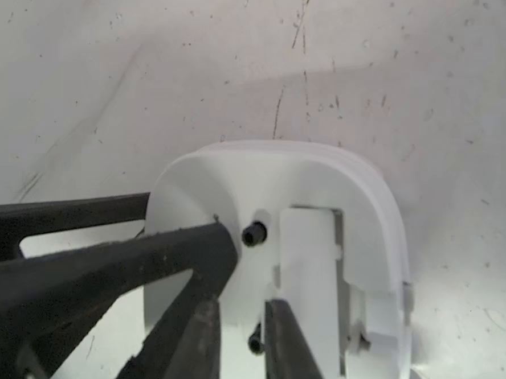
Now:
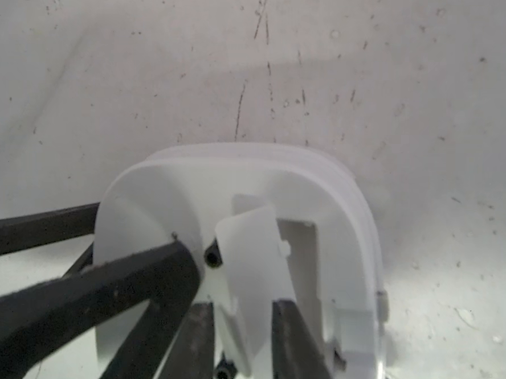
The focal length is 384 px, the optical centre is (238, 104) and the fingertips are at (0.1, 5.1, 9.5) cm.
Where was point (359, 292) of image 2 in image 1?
[384, 279]
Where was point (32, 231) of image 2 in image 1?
[94, 211]
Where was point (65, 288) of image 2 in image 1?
[124, 248]
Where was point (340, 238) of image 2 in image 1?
[366, 228]
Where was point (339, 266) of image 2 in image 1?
[365, 253]
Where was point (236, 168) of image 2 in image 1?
[272, 159]
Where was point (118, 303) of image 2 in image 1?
[166, 267]
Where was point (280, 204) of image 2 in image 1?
[311, 193]
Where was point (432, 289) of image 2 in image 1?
[461, 289]
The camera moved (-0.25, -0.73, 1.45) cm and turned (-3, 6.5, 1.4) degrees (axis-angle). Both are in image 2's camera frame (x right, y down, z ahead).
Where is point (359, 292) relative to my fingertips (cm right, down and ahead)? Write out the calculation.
In image 1: (384, 279)
Lens distortion: small
With the camera's turn undone = (384, 279) rotated by (3, -6.5, -1.4) degrees = (337, 247)
Shift in y = 247 - 292 = -45 px
Pixels from centre = 247 - 104 = 143 px
Depth = (focal length * move down - pixels from centre * move ahead) / shift = (384 * (-0.73) - 143 * 1.45) / (-45) = (-280.32 - 207.35) / (-45) = -487.67 / (-45) = 10.8 cm
Right of the camera: about 3.4 cm
Down from the camera: about 5.0 cm
Offset = (right, down, depth) - fingertips = (3.4, 5.0, 10.8) - (0.1, 5.1, 9.5) = (3.3, -0.1, 1.3) cm
Is that point where the fingertips would close? maybe
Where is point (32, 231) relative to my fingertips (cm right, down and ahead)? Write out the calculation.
In image 1: (94, 211)
Lens distortion: small
With the camera's turn undone = (94, 211) rotated by (3, -6.5, -1.4) degrees = (47, 199)
Shift in y = 199 - 231 = -32 px
Pixels from centre = 199 - 104 = 95 px
Depth = (focal length * move down - pixels from centre * move ahead) / shift = (384 * (-0.73) - 95 * 1.45) / (-32) = (-280.32 - 137.75) / (-32) = -418.07 / (-32) = 13.1 cm
Right of the camera: about -7.0 cm
Down from the camera: about 4.0 cm
Offset = (right, down, depth) - fingertips = (-7.0, 4.0, 13.1) - (0.1, 5.1, 9.5) = (-7.1, -1.1, 3.6) cm
Is that point where the fingertips would close? no
